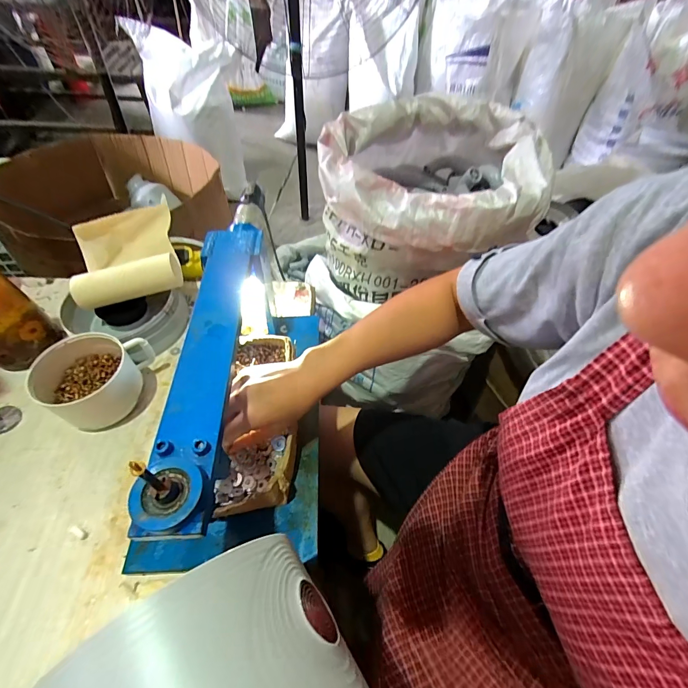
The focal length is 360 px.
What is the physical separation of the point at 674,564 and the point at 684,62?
276.4 cm

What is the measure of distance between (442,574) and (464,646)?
0.075 meters

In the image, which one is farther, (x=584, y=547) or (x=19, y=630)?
(x=19, y=630)

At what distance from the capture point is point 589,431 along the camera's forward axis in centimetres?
24.4

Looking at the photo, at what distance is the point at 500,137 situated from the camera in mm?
648

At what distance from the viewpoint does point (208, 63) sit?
1.555m

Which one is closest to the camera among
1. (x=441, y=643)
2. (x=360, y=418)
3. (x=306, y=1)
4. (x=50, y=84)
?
(x=441, y=643)

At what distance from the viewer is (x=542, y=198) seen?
20.75 inches

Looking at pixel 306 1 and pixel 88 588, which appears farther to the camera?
pixel 306 1

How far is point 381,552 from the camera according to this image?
91.2 cm

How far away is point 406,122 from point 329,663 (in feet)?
2.472

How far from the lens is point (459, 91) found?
2.001m

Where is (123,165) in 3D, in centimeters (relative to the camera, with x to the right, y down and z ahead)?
(-78.6, -63.8, 129.7)

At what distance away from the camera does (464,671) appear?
0.398 meters

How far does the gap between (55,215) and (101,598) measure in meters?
1.426

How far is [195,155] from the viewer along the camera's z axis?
1.242 metres

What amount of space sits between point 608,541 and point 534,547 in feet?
0.277

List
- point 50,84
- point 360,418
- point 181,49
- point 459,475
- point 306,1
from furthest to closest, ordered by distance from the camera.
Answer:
point 50,84
point 181,49
point 306,1
point 360,418
point 459,475

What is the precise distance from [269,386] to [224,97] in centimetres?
196.0

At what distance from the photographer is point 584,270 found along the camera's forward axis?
257mm

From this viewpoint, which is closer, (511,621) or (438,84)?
(511,621)

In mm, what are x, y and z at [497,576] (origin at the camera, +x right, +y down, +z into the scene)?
(169, 257, 400)

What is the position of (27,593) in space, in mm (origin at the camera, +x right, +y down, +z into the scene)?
(-328, 259, 376)
